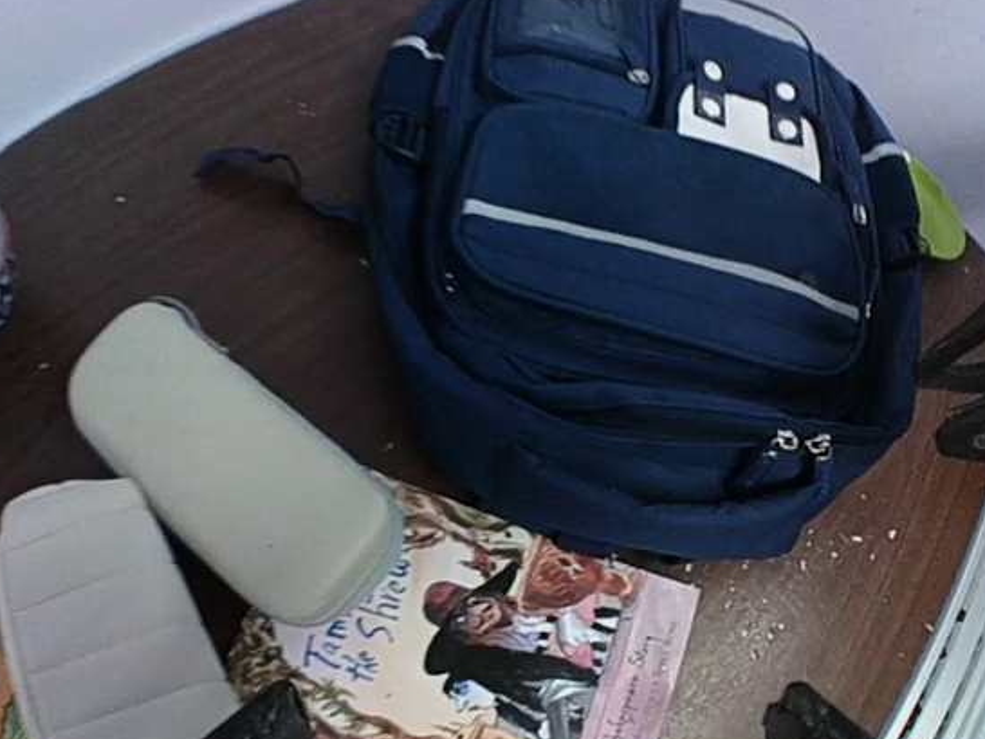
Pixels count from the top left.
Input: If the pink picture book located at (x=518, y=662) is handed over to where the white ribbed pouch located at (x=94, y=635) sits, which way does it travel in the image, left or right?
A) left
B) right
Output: A)
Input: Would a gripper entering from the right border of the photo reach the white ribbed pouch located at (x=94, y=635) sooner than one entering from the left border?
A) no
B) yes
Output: A)
